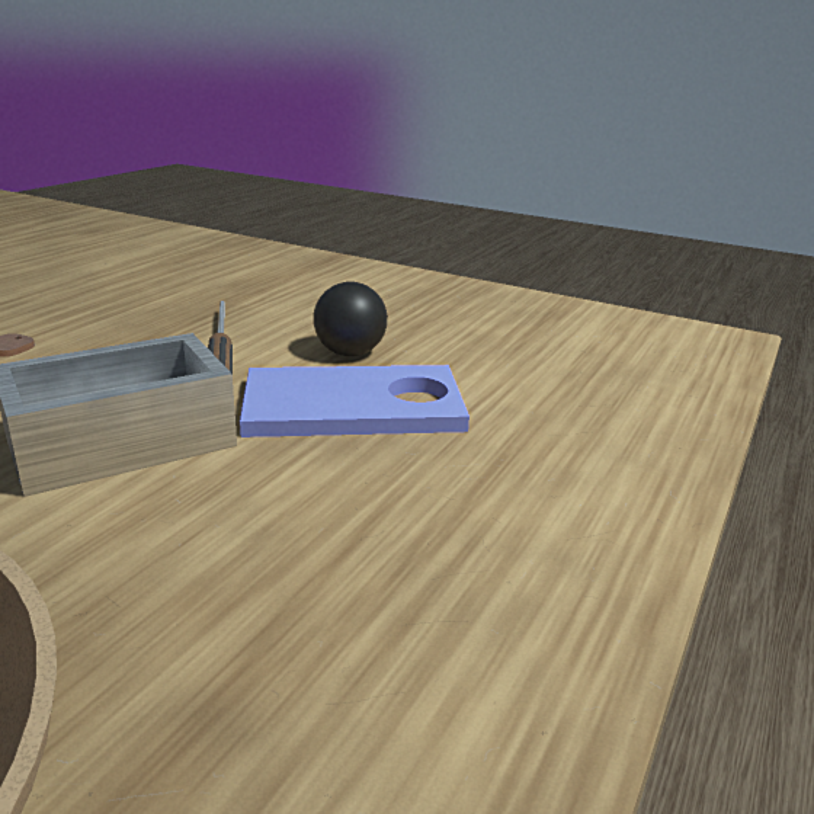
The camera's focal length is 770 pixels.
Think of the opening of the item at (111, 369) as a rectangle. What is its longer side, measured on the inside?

75 mm

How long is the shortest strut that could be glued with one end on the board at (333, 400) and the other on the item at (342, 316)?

19 mm

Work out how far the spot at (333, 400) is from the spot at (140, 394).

95 mm

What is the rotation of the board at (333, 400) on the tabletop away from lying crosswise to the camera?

7°

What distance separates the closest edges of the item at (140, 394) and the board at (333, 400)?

4 mm

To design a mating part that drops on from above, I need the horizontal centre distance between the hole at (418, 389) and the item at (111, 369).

143 mm

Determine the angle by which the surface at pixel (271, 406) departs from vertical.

90°

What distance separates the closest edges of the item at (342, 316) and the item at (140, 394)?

77 mm

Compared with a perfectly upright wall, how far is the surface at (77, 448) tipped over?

0°

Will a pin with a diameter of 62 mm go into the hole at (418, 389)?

No

